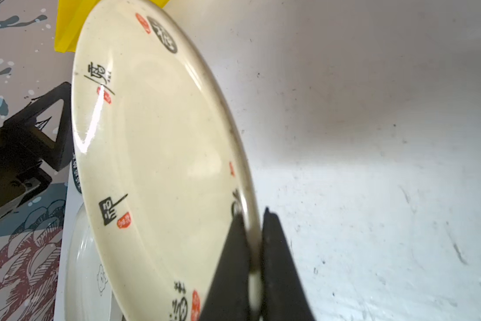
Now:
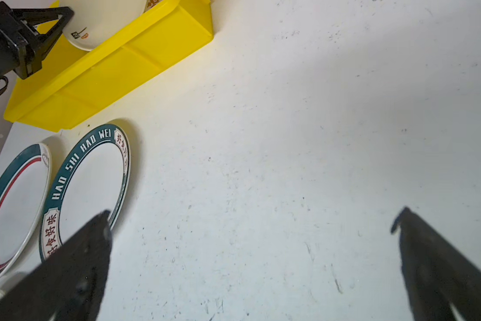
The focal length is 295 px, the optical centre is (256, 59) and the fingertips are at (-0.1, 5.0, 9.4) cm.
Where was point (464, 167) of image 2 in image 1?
out of view
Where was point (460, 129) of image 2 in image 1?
out of view
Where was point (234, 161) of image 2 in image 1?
[289, 76]
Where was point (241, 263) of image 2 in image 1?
[309, 202]
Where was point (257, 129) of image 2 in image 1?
[316, 29]
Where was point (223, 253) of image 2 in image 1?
[286, 188]
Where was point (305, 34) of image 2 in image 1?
out of view
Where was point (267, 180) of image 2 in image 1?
[337, 100]
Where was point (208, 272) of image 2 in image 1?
[272, 206]
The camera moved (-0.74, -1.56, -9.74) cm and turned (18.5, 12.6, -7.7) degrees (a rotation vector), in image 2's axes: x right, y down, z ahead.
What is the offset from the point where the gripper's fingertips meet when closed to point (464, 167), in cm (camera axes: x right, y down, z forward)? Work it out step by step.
In image 1: out of view, so can't triangulate
Depth by eye ≈ 21.2 cm
Right of the camera ≈ 15.1 cm
Down from the camera ≈ 7.2 cm
From the fingertips = (right, down, depth) - fingertips = (15.1, 7.2, 21.2) - (-0.1, 5.0, 9.4) = (15.2, 2.2, 11.8) cm
Between the fingers? no
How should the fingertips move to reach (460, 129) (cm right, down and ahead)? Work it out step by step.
In image 1: out of view, so can't triangulate
Depth by eye ≈ 22.4 cm
Right of the camera ≈ 15.6 cm
Down from the camera ≈ 4.9 cm
From the fingertips = (right, down, depth) - fingertips = (15.6, 4.9, 22.4) - (-0.1, 5.0, 9.4) = (15.7, -0.1, 13.0) cm
Between the fingers? no
